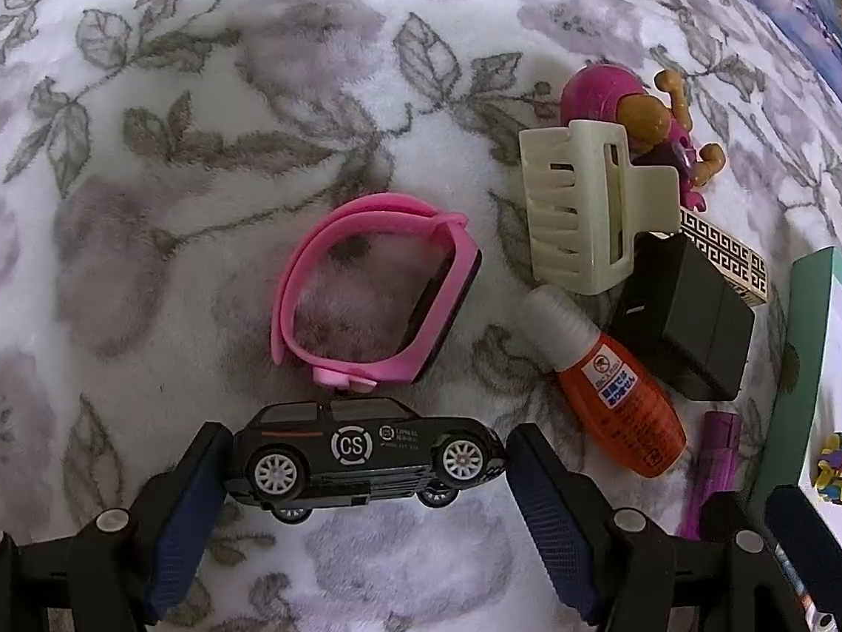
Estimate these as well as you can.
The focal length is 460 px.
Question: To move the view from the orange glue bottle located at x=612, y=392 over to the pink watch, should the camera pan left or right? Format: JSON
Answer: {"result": "left"}

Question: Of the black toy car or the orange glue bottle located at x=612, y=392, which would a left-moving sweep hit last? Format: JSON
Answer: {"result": "the black toy car"}

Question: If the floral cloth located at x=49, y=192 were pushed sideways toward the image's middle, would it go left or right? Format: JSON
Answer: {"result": "right"}

